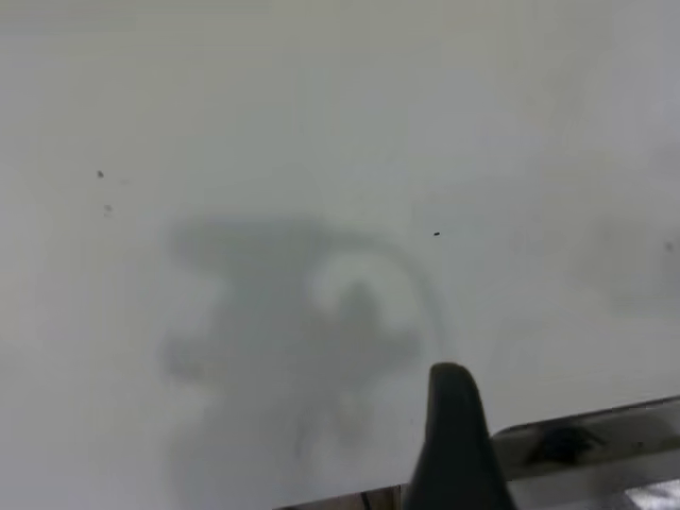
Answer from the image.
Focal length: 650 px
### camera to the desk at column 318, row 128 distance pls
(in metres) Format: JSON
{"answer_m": 0.367}

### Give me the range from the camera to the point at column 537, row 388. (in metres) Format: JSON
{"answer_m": 0.403}

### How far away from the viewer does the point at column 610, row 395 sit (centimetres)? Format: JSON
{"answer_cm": 41.3}

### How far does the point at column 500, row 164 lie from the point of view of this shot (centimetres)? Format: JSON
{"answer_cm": 38.2}

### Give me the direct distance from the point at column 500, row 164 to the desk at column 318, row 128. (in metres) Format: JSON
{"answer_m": 0.109}

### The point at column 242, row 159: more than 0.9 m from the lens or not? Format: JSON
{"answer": false}

